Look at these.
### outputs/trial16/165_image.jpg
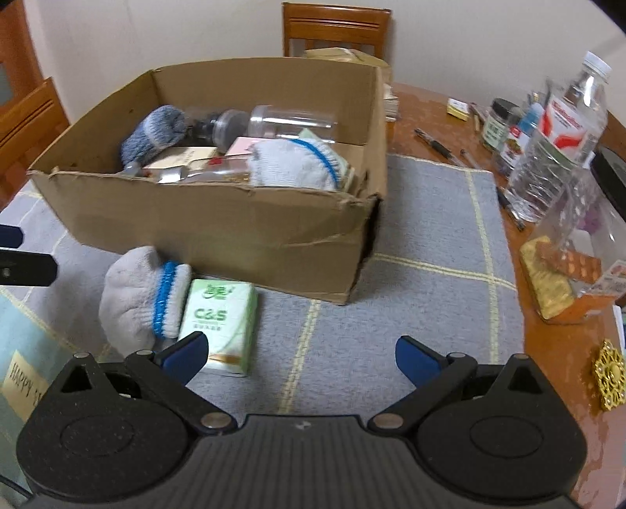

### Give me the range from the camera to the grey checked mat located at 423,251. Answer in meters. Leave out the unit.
0.236

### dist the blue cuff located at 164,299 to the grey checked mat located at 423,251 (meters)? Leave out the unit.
0.207

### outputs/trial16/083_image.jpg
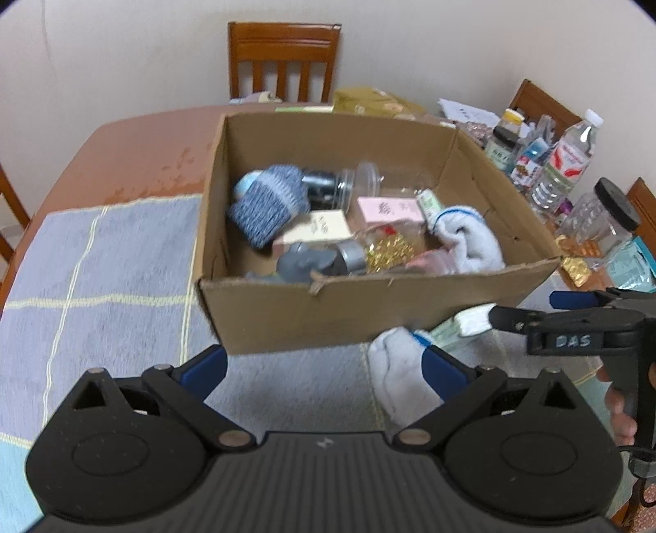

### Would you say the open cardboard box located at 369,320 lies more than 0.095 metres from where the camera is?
Yes.

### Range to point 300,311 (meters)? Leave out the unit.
0.180

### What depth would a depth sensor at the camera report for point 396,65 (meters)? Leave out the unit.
0.996

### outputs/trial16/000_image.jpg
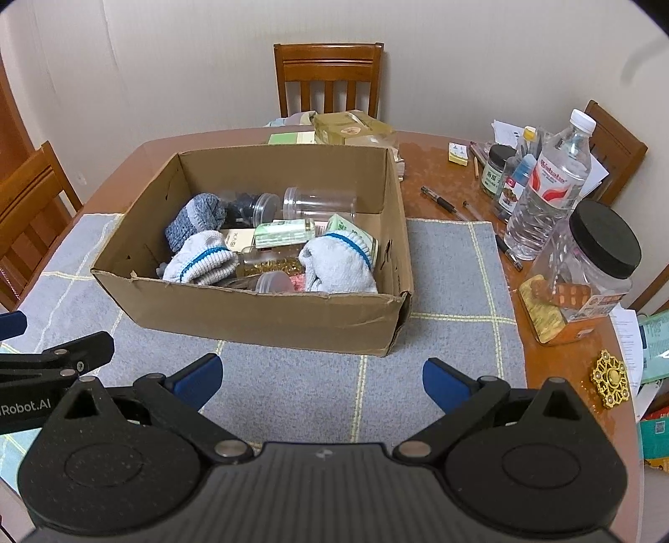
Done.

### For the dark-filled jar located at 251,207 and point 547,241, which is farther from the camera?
dark-filled jar located at 251,207

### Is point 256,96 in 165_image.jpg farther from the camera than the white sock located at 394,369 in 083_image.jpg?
Yes.

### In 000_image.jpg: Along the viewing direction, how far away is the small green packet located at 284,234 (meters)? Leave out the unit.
0.315

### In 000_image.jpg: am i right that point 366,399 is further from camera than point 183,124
No.

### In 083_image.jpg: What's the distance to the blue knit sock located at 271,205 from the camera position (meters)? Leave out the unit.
0.263

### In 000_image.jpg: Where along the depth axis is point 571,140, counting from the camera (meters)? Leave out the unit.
0.235

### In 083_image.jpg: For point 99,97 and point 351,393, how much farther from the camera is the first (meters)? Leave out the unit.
0.575

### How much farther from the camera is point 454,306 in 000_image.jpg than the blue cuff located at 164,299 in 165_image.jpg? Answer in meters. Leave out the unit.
0.148

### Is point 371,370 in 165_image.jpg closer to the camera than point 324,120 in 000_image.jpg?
Yes.

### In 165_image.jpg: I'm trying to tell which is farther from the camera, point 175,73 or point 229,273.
point 175,73

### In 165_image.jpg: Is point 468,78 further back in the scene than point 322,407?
Yes.

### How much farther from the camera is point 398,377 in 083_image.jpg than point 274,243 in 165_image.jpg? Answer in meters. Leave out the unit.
0.045

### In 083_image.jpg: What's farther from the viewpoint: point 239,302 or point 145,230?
point 145,230

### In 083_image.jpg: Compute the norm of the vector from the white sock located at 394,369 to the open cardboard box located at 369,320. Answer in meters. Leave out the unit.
0.041

